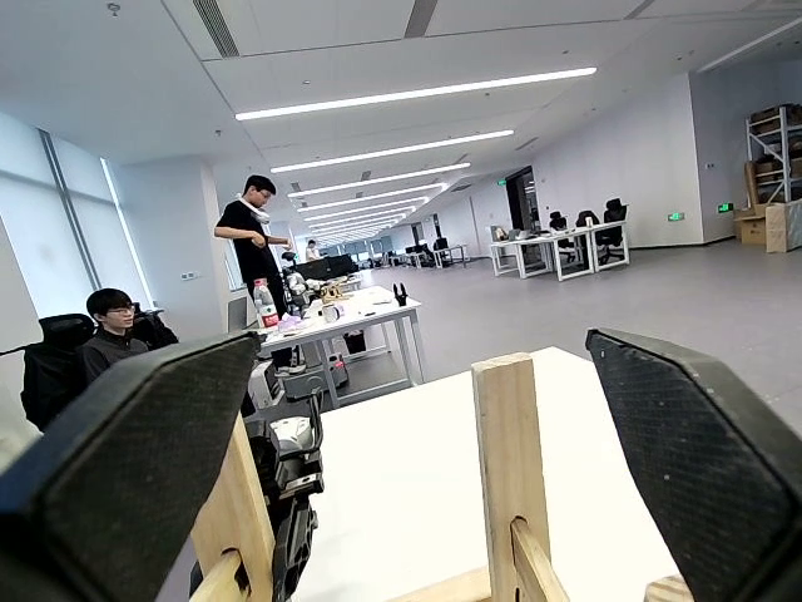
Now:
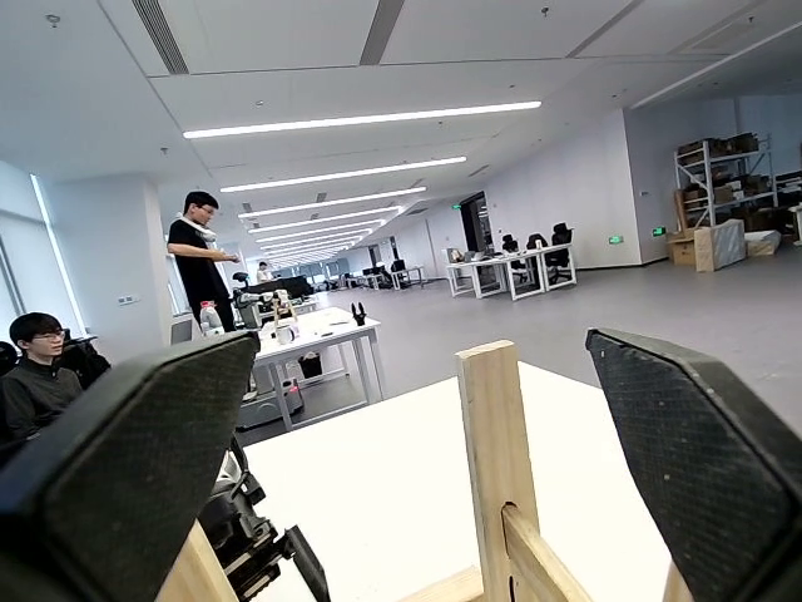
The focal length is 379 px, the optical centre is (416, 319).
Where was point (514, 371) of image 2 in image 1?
moved
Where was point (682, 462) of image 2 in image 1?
on the gripper
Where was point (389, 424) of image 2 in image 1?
[425, 406]
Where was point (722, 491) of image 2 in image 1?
on the gripper
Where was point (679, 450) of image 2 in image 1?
on the gripper
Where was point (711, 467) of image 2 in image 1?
on the gripper
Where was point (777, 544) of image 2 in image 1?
on the gripper
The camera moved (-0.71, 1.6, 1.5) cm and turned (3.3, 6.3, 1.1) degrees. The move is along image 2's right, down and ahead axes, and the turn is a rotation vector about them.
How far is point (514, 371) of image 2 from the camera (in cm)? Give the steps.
Same point in image 1: it moved, so can't triangulate
Depth by eye ≈ 18.6 cm
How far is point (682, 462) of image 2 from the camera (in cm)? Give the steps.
Same point in image 1: it moves with the camera, so can't triangulate
Depth by eye ≈ 6.5 cm
